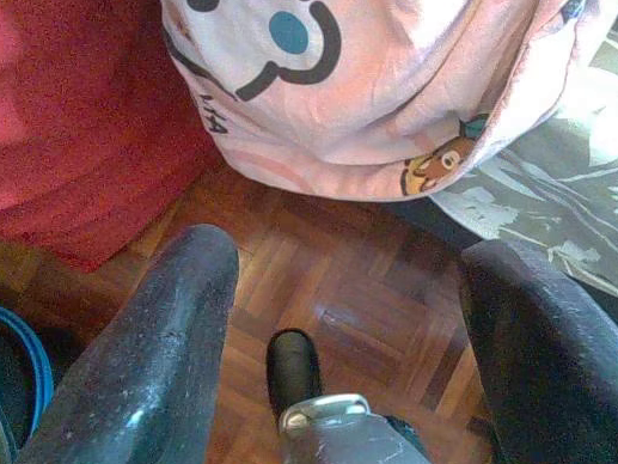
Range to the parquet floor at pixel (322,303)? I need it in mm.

About 678 millimeters from the camera.

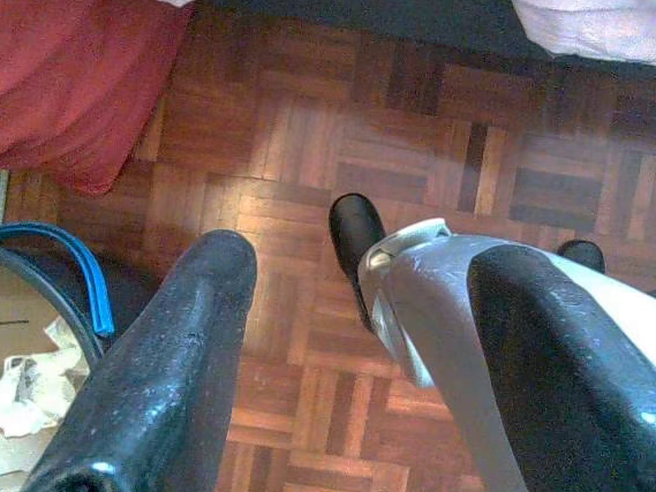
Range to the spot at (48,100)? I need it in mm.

About 450 millimeters from the camera.

